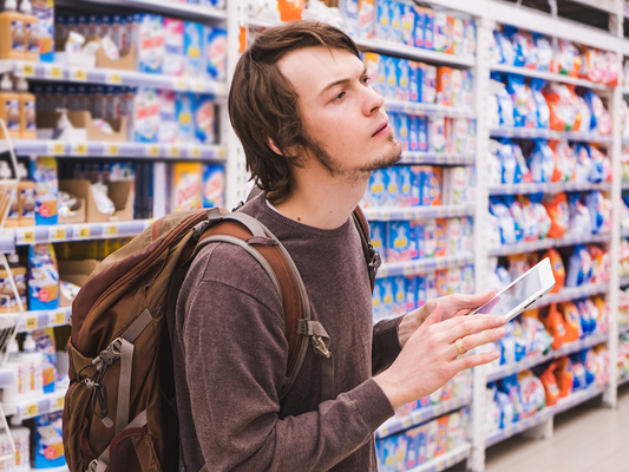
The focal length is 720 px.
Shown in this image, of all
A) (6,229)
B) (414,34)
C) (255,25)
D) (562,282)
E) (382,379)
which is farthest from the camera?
(562,282)

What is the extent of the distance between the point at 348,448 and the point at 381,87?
9.03 ft

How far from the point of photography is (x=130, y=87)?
9.63 ft

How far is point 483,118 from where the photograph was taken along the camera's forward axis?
4263mm

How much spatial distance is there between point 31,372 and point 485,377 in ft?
8.91

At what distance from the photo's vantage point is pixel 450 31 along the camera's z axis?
13.4 ft

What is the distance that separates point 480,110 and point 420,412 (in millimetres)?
1783

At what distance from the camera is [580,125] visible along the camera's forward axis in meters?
5.13

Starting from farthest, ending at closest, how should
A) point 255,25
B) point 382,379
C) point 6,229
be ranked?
1. point 255,25
2. point 6,229
3. point 382,379

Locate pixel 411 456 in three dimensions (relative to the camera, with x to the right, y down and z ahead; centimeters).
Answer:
(53, 121, 397)

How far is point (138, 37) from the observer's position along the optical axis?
9.40 ft

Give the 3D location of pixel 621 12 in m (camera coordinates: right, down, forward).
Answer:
(2.34, -1.71, 5.51)

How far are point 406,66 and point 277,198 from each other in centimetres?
263

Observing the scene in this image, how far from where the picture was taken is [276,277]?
48.9 inches

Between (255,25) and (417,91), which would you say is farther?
(417,91)

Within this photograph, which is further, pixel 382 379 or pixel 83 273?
pixel 83 273

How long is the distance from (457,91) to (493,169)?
0.56 meters

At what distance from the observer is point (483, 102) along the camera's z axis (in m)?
4.26

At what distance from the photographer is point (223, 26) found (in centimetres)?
312

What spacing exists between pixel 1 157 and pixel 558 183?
360 cm

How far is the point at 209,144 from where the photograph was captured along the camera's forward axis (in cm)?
316

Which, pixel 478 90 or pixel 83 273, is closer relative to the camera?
pixel 83 273

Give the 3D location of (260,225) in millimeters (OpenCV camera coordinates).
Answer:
(-100, -18, 1318)
